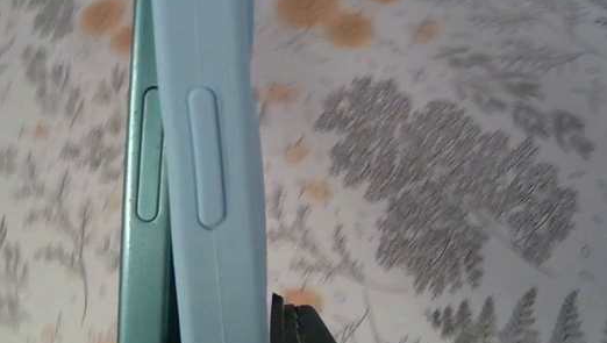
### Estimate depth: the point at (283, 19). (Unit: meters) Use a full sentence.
The distance from the camera to the point at (283, 19) is 0.360 meters.

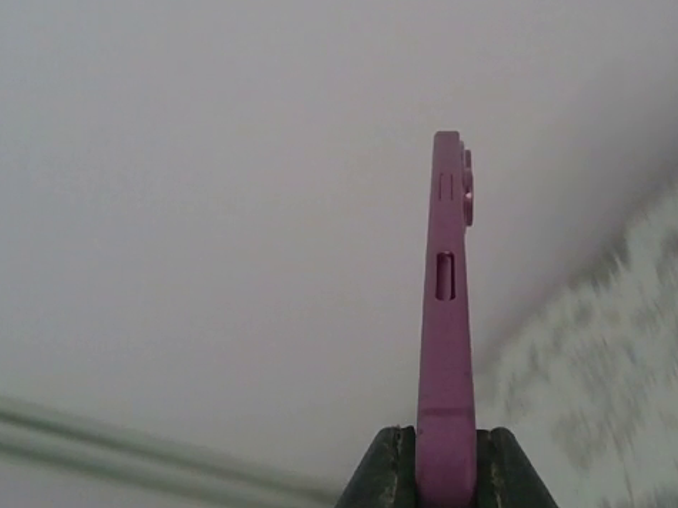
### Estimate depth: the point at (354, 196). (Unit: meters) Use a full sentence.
The distance from the camera to the point at (354, 196) is 0.389 meters.

